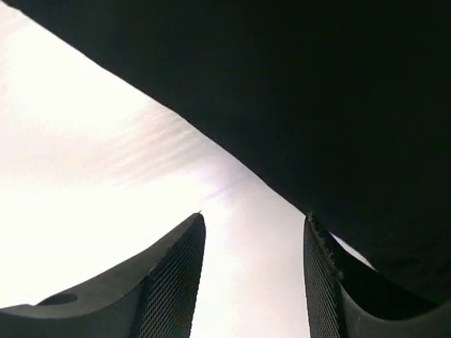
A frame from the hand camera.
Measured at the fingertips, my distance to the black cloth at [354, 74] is 72 mm.
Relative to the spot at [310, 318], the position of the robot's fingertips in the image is higher.
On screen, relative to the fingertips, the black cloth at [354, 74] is higher.
